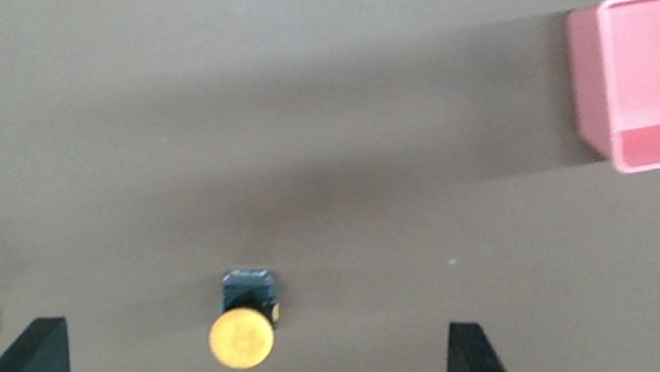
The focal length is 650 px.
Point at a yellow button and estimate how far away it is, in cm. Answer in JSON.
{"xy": [242, 334], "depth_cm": 40.8}
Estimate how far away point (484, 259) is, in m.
0.477
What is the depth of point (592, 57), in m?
0.418
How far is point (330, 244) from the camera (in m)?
0.476
